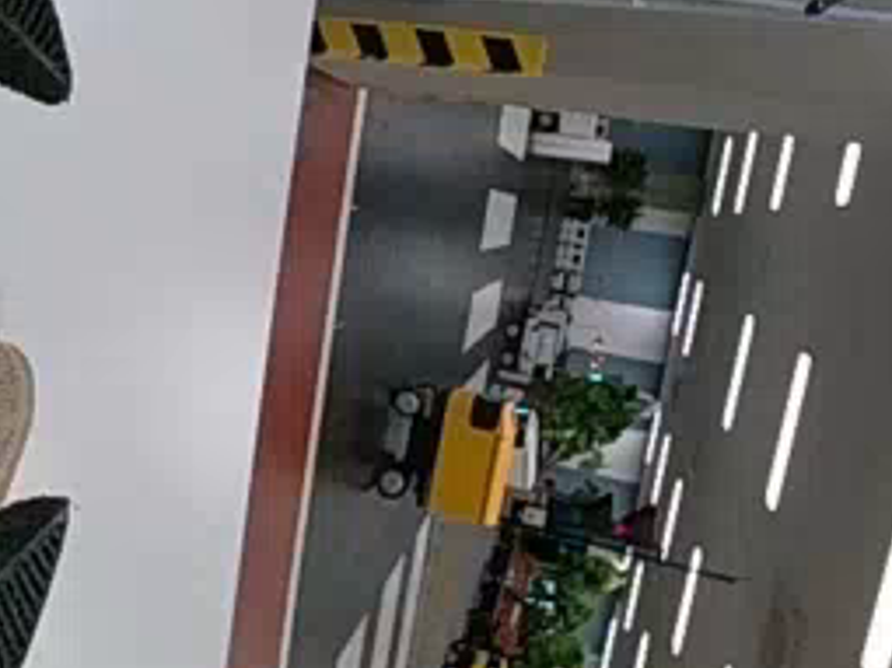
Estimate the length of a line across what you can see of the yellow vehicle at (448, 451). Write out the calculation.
Actual size ≈ 73.5 cm
Edge pixels: (435, 512), (462, 389)
Apparent size = √((462 - 435)² + (512 - 389)²) = 126 px
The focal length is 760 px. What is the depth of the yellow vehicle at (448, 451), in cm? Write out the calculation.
Distance from the camera = focal length · actual size / apparent size = 760 · 73.5 / 126 = 443.3 cm
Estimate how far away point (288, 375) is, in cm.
315.1
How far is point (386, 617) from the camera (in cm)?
557.0
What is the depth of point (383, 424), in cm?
472.2
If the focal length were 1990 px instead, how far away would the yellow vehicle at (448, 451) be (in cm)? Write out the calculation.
Distance from the camera = focal length · actual size / apparent size = 1990 · 73.5 / 126 = 1160.8 cm
